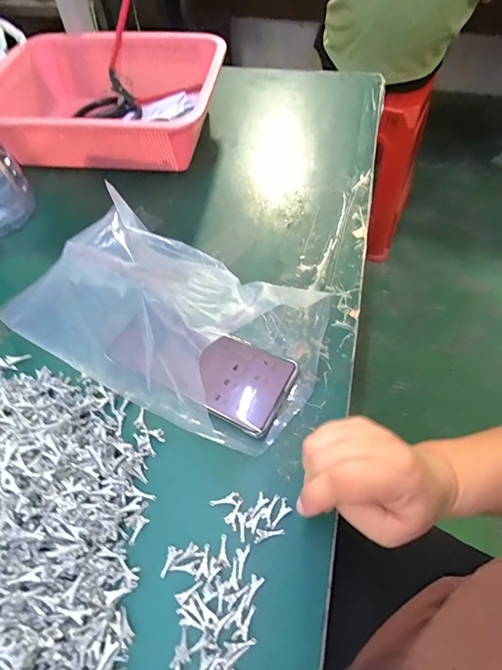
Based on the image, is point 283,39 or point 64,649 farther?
point 283,39

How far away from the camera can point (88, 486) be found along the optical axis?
27.8 centimetres

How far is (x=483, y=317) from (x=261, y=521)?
1.151m

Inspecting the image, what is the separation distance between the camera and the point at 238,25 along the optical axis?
73.11 inches

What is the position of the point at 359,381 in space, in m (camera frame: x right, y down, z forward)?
(0.311, 0.136, 1.118)

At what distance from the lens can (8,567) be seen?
23.5 cm

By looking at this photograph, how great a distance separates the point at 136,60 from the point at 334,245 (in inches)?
16.61

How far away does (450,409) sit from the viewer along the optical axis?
41.96 inches

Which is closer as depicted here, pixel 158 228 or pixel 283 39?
pixel 158 228

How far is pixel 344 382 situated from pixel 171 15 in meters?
2.038

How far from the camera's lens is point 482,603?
0.198 m

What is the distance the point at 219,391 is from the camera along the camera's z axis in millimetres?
325

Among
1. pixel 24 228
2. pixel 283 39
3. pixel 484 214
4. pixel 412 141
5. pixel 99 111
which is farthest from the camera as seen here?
pixel 283 39

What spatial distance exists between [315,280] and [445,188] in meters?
1.378

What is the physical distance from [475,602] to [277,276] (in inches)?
11.80

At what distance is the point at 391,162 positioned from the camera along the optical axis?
3.697 feet

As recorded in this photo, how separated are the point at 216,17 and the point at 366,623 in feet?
7.663

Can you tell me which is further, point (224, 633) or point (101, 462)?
point (101, 462)

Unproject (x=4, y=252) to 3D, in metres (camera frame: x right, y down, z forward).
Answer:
(-0.293, -0.097, 0.450)

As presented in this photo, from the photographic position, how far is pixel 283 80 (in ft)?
2.029

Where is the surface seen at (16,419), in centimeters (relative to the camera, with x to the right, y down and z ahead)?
(-18.7, 6.7, 29.7)

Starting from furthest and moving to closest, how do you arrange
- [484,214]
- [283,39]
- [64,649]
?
[283,39] > [484,214] > [64,649]

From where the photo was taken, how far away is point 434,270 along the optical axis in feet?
4.351
